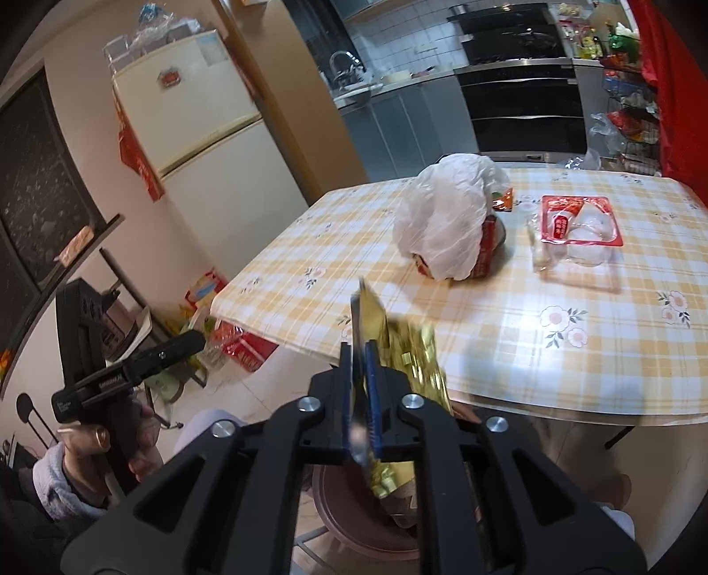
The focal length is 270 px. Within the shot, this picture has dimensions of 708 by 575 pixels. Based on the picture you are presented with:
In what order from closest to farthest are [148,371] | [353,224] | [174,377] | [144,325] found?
[148,371], [353,224], [144,325], [174,377]

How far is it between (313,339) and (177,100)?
96.3 cm

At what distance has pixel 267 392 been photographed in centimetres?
100.2

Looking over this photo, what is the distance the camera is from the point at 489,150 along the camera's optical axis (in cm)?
178.1

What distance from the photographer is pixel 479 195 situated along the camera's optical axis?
302mm

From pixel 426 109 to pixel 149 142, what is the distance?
1.919 m

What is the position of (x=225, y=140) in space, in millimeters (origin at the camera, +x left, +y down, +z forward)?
(480, -529, 827)

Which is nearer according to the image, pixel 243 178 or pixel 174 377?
pixel 243 178

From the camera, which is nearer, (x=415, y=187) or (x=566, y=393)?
(x=566, y=393)

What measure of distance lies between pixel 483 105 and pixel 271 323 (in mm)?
2052

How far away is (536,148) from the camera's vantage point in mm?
1504

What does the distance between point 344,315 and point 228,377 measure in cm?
102.9

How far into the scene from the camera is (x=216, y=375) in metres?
1.200

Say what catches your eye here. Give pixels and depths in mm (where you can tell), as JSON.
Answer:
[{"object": "gold foil wrapper", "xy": [401, 354]}, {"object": "refrigerator", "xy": [208, 146], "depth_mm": 793}, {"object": "brown bin", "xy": [354, 522]}, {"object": "red-rimmed clear tray", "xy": [580, 226]}]

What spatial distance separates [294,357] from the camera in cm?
109.4

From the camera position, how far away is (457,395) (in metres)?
0.251

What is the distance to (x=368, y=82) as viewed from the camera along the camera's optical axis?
2.081 m

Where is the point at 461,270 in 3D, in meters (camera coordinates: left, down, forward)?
(-0.132, -0.016, 0.320)
